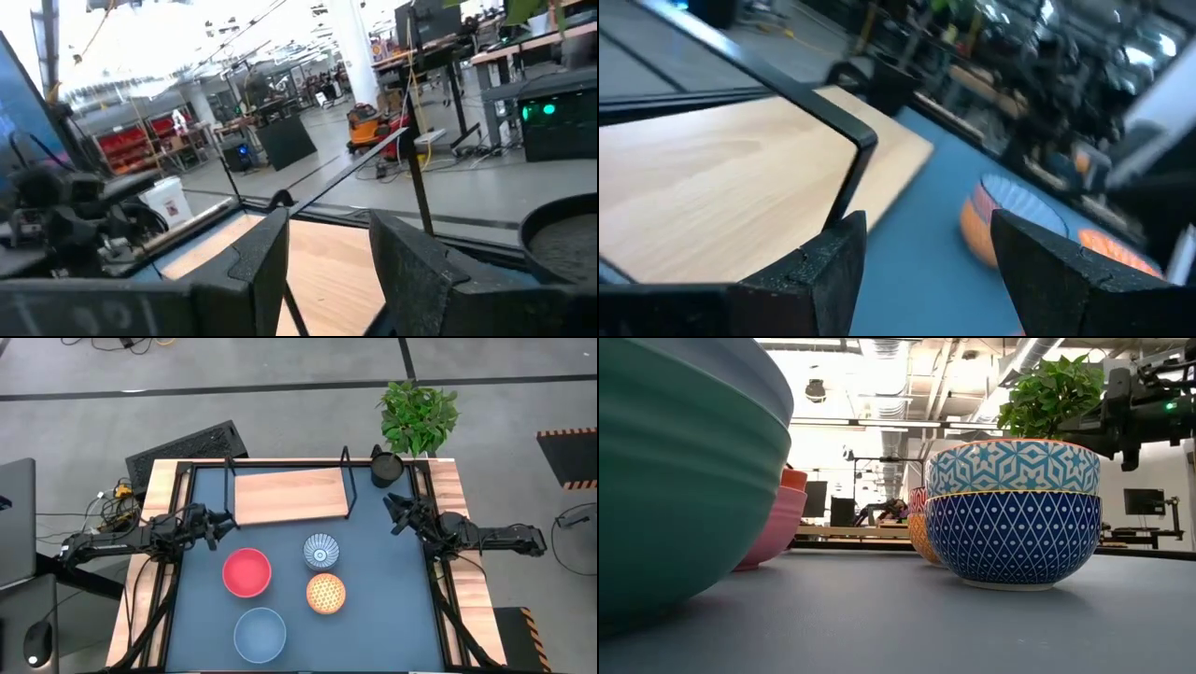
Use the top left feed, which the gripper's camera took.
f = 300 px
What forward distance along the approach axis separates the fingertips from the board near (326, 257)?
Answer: Around 236 millimetres to go.
